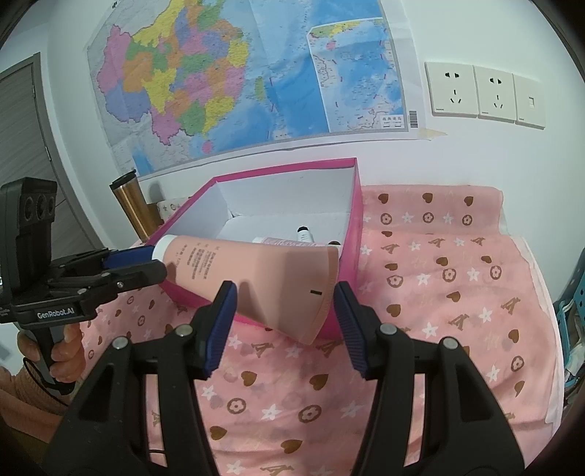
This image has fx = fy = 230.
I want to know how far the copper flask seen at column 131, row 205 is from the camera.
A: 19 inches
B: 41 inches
A: 19 inches
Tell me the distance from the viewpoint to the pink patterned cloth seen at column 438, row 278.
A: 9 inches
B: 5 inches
A: 9 inches
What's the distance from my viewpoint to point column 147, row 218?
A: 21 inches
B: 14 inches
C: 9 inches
A: 21 inches
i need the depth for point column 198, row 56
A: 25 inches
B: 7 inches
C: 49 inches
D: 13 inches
D: 13 inches
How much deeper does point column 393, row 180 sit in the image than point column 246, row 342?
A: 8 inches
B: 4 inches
B: 4 inches
